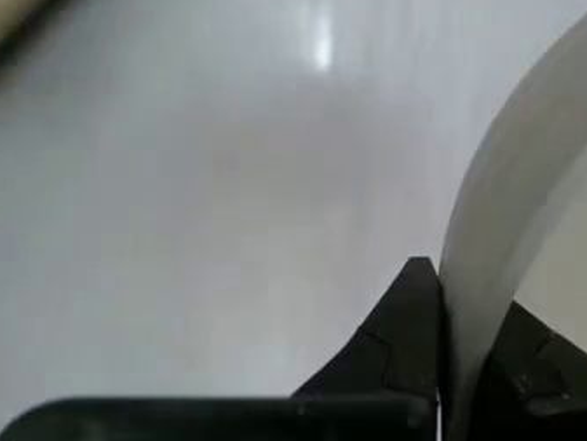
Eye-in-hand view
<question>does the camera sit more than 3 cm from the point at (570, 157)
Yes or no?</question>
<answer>Yes.</answer>
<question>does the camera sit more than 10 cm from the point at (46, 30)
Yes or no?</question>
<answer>Yes.</answer>
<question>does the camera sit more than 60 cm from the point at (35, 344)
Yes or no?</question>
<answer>No.</answer>
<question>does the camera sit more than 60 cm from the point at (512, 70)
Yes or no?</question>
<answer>No.</answer>
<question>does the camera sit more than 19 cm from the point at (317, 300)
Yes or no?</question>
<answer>Yes.</answer>
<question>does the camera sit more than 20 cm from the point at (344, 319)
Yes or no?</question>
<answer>Yes.</answer>
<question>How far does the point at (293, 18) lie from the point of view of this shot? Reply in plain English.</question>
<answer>About 31.2 cm.</answer>
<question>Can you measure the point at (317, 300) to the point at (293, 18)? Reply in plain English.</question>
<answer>Around 16.8 cm, point to point.</answer>
